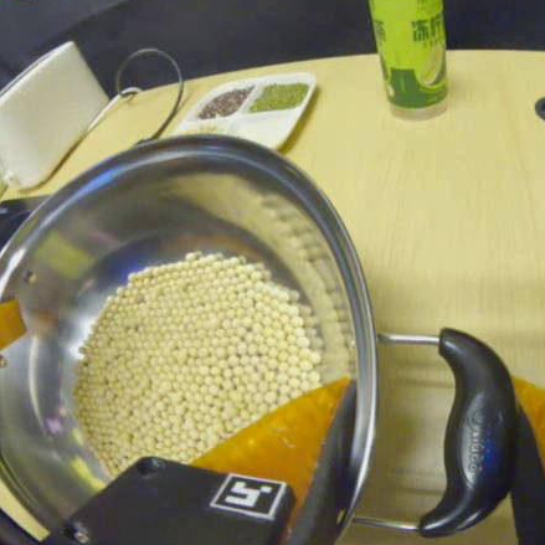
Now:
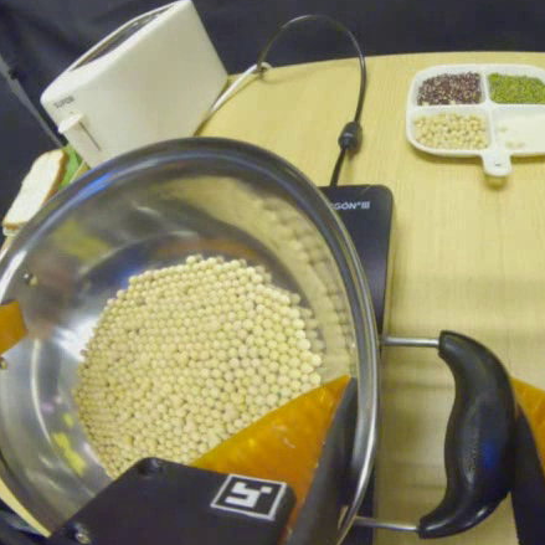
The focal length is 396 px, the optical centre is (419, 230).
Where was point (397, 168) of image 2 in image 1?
hidden
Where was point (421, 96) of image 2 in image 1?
[200, 112]
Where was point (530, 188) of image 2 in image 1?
hidden
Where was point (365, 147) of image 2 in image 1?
hidden
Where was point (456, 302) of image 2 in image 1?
hidden
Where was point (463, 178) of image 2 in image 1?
hidden
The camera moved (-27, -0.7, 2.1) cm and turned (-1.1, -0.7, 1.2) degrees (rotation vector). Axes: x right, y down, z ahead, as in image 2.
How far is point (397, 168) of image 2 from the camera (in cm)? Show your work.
Same point in image 1: hidden, so can't triangulate
Depth by eye: about 34.9 cm
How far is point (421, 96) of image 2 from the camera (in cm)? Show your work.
Same point in image 1: (200, 112)
Lens distortion: too large to triangulate
Depth by eye: about 39.1 cm
